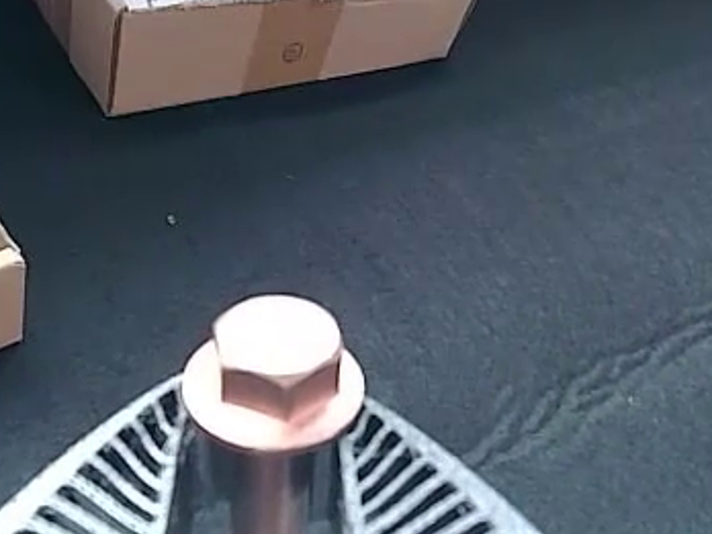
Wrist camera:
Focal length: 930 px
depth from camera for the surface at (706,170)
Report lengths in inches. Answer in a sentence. The image puts the surface at (706,170) at a depth of 19.6 inches.
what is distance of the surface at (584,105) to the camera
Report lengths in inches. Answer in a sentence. From the lens, the surface at (584,105) is about 19.7 inches away.
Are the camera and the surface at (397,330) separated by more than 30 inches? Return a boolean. False
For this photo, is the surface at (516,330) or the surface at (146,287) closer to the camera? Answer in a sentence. Of the surface at (516,330) and the surface at (146,287), the shallower in depth is the surface at (146,287).
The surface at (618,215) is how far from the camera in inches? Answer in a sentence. The surface at (618,215) has a depth from the camera of 17.7 inches.
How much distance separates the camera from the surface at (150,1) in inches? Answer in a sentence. From the viewpoint of this photo, the surface at (150,1) is 13.4 inches away.
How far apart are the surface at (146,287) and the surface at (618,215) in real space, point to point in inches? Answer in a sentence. The distance of the surface at (146,287) from the surface at (618,215) is about 9.4 inches.
